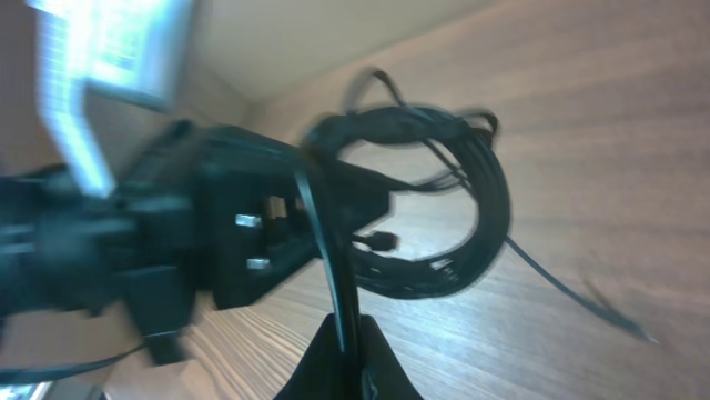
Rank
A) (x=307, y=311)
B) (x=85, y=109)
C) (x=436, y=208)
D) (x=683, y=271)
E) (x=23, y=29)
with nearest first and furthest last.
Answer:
(x=85, y=109) < (x=683, y=271) < (x=436, y=208) < (x=307, y=311) < (x=23, y=29)

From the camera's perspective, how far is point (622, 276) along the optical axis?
25.5 centimetres

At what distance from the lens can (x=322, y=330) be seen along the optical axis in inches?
3.14

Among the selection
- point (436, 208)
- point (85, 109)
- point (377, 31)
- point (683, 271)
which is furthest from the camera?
point (377, 31)

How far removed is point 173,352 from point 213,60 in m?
0.89

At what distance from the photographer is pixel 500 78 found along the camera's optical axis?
1.399ft

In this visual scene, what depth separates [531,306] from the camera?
287mm

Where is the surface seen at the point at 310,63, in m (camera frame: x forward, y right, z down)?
(0.769, -0.088, -0.289)

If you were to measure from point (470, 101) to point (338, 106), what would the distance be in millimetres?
288

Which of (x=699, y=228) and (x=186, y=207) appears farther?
(x=699, y=228)

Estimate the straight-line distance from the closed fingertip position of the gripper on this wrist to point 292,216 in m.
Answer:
0.07

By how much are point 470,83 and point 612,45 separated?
5.90 inches

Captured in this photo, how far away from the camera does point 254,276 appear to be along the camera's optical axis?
144 mm

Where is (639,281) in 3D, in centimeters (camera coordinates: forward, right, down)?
(24.8, 20.1, 5.7)

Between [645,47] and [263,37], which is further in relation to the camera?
[263,37]

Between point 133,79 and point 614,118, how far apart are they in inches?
14.26

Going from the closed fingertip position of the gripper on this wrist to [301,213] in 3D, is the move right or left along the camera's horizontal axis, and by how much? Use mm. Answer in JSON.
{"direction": "left", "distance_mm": 21}

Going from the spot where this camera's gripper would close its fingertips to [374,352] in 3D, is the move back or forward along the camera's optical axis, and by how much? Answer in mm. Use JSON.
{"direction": "back", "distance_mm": 25}

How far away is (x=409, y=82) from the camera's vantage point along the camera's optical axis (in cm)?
54.8

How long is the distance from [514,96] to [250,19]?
0.55 meters

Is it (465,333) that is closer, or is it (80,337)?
(465,333)

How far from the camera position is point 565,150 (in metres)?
0.33

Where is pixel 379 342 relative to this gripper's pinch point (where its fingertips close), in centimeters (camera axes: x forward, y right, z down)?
(-2.1, 0.6, -0.5)

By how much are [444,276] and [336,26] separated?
602 millimetres

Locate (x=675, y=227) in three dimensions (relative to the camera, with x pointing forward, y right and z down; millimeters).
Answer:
(248, 226, 20)

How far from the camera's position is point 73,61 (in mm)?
100

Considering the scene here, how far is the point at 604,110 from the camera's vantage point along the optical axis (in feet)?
1.06
